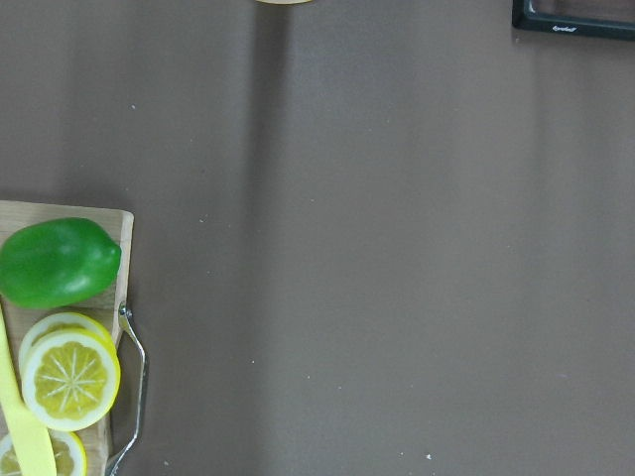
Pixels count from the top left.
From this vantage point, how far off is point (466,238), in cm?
I'd estimate 31.1 cm.
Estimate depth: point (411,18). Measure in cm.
31.6 cm from the camera.
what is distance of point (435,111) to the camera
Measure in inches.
Around 12.4 in.
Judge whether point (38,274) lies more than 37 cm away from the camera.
no
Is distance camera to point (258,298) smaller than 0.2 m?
no
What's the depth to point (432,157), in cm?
Looks like 31.2 cm.
